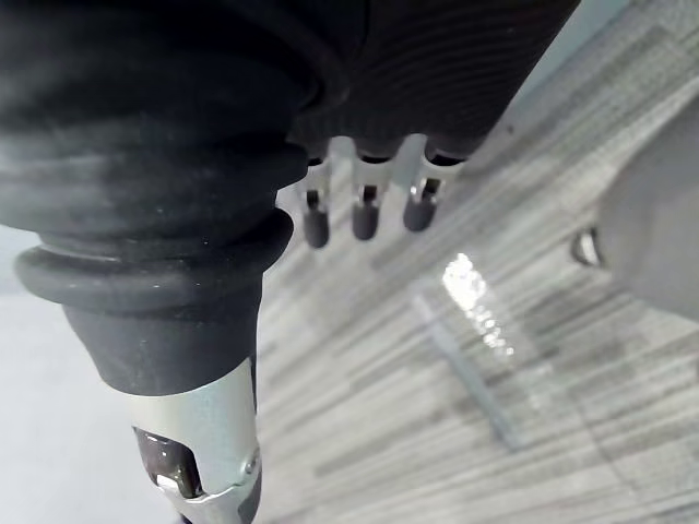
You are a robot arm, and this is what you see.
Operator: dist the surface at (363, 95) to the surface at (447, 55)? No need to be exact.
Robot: roughly 2 centimetres
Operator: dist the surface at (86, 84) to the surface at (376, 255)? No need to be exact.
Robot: roughly 64 centimetres
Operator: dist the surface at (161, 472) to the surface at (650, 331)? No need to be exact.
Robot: roughly 62 centimetres
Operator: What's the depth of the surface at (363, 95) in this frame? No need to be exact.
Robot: roughly 8 centimetres
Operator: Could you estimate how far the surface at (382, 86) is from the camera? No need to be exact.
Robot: roughly 8 centimetres
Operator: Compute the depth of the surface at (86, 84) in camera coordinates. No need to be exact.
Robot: roughly 4 centimetres
